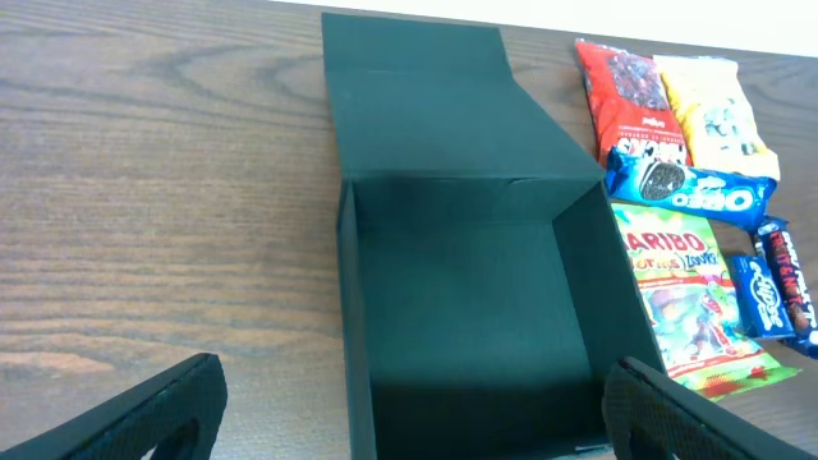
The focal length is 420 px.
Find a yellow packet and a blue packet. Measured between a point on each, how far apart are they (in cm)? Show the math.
Yellow packet: at (711, 107), depth ≈ 46.4 cm
Blue packet: at (717, 196), depth ≈ 39.6 cm
Difference across the image ≈ 11.4 cm
Depth difference = 46.4 - 39.6 = 6.8 cm
Total distance = sqrt(difference across the image^2 + depth difference^2) = sqrt(11.4^2 + 6.8^2) = 13.3 cm
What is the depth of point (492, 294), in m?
0.34
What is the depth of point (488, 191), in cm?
31.0
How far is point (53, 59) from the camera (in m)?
0.34
